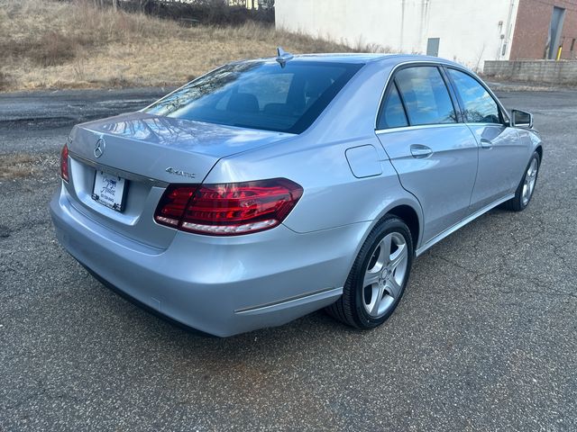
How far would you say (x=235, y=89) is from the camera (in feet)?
10.1

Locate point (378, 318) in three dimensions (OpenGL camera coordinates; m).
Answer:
(0.56, -0.64, -2.81)

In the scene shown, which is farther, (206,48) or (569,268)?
(206,48)

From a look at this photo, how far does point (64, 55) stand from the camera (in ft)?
72.4

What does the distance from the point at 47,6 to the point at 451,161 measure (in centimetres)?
3272

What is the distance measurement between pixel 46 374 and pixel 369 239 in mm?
1861

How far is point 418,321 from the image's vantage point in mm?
2932

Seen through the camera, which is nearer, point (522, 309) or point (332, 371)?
point (332, 371)

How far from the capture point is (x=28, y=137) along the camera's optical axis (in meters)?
8.09

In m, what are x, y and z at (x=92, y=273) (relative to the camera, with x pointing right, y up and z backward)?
(-1.11, -0.32, -2.55)

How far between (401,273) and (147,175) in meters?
1.76

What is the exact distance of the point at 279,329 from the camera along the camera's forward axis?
280 cm

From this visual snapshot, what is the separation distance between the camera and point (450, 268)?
3.68 metres

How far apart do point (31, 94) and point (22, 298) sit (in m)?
15.1

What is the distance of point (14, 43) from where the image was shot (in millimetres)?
22297

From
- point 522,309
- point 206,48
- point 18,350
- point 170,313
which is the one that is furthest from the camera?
point 206,48

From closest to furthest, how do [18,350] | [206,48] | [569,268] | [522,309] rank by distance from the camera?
[18,350], [522,309], [569,268], [206,48]

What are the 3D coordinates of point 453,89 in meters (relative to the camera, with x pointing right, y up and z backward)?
(1.30, 1.00, -3.59)

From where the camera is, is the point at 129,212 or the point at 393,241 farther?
the point at 393,241

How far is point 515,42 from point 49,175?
3136 centimetres

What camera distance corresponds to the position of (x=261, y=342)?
268 centimetres

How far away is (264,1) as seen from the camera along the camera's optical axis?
157ft

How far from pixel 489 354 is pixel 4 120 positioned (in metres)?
10.6
